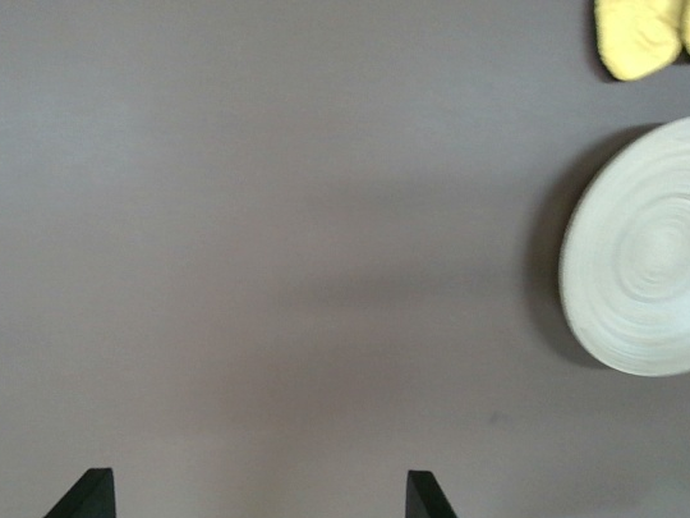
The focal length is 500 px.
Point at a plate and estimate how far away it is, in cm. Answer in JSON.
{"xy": [635, 250], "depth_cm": 58.3}
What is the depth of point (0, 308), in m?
0.529
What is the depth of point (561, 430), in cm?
66.6
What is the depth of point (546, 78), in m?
0.530
